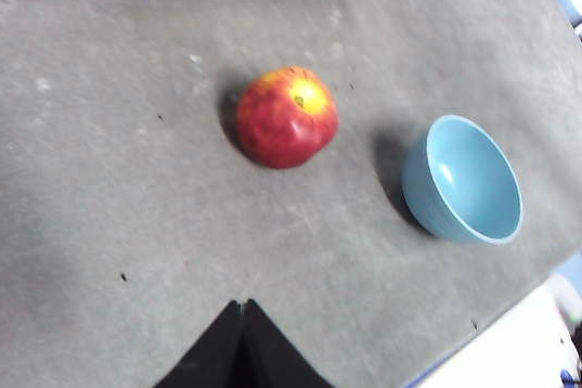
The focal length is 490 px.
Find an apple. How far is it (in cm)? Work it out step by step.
Pixel: (286, 116)
Opposite edges: (243, 148), (326, 86)
Apparent size = √((326 − 243)² + (148 − 86)²) = 104 px
True size ≈ 8.1 cm
Distance = focal length × true size ÷ apparent size = 490 × 8.1 ÷ 104 = 38.2 cm
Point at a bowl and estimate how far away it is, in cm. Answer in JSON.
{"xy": [463, 180], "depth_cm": 49.6}
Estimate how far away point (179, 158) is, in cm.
35.8
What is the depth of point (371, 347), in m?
0.381
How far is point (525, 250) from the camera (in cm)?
53.6
